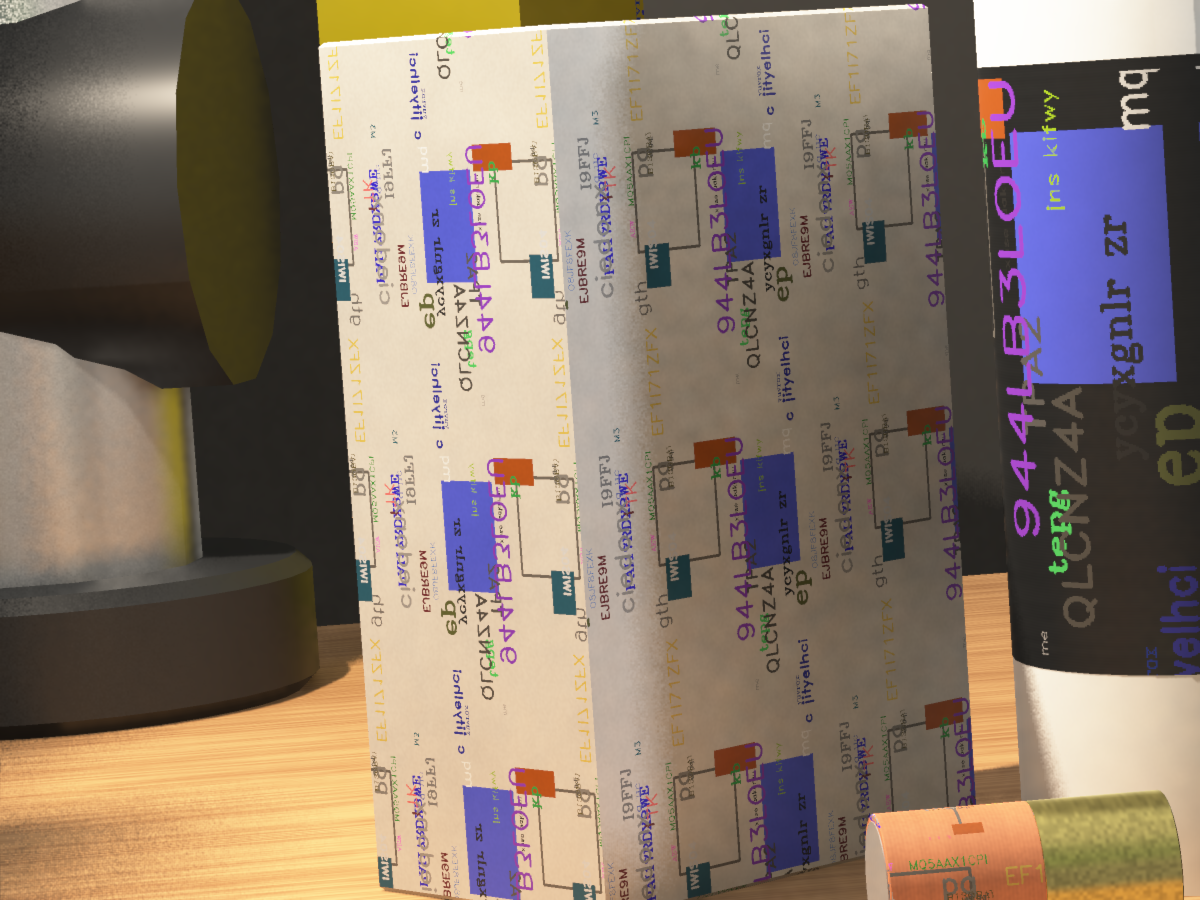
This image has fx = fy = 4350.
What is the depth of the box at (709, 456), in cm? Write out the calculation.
Actual span: about 11.9 cm
Edge pixels: (350, 478), (953, 442)
Apparent span = sqrt((953 - 350)^2 + (478 - 442)^2) = 604 px
Distance = focal length * actual span / apparent span = 4350 * 11.9 / 604 = 85.7 cm
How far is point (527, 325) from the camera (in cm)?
78.9
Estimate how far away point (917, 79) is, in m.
0.84
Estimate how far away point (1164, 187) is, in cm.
76.8
